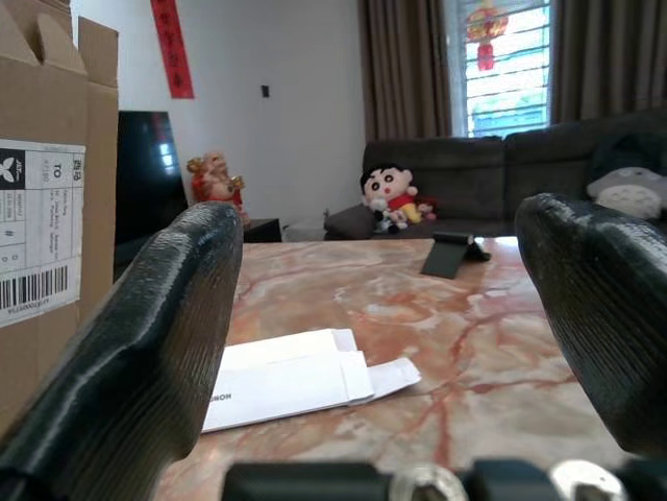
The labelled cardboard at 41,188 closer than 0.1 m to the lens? No.
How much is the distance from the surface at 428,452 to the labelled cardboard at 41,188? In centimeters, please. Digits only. 29.6
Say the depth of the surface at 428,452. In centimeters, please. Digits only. 31.1
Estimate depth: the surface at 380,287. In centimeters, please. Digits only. 64.5
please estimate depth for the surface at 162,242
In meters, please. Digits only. 0.070
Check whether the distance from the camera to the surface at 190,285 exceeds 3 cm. Yes.
